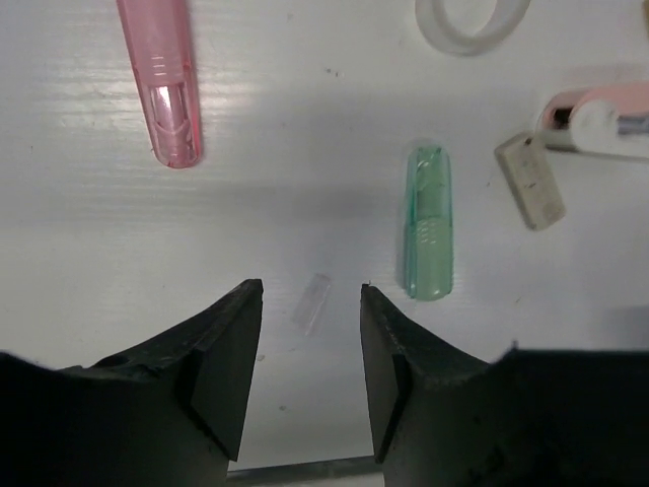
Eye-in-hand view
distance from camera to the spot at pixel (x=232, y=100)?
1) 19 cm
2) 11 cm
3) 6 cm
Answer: 1)
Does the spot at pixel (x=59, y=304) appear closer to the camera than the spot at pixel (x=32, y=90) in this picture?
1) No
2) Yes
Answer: 1)
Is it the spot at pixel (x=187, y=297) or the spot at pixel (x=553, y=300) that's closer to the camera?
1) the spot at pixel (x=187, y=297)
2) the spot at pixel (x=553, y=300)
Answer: 1)
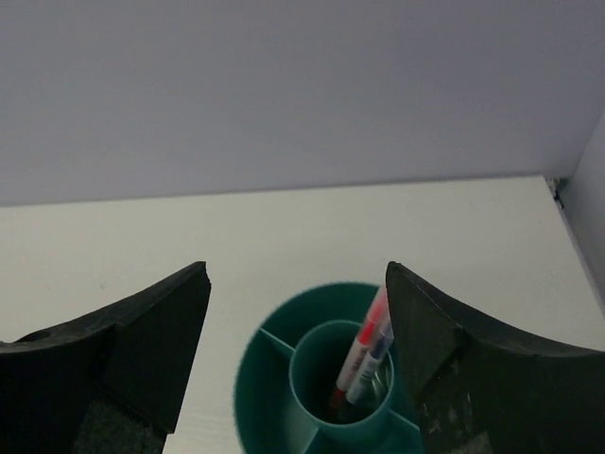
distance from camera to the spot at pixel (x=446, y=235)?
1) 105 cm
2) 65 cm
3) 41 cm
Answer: 3)
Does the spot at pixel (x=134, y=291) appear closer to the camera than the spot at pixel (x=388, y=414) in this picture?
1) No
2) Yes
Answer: 1)
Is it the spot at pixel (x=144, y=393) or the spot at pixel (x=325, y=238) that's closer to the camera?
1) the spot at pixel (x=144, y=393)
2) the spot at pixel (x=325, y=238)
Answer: 1)
